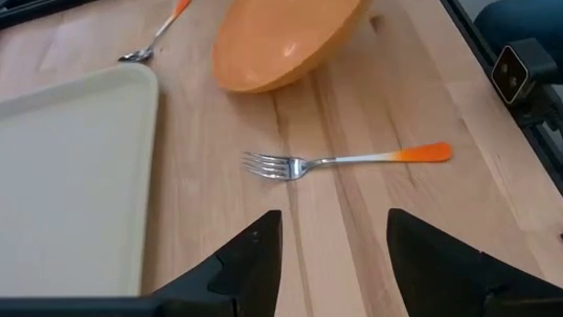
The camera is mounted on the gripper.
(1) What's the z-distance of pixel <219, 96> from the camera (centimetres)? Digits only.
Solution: 43
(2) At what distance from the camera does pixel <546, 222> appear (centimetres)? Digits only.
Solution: 26
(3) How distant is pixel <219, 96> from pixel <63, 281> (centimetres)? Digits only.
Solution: 26
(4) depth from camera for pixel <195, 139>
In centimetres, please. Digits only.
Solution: 41
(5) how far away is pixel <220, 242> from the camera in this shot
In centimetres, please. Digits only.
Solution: 33
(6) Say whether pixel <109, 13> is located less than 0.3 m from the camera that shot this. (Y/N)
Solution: N
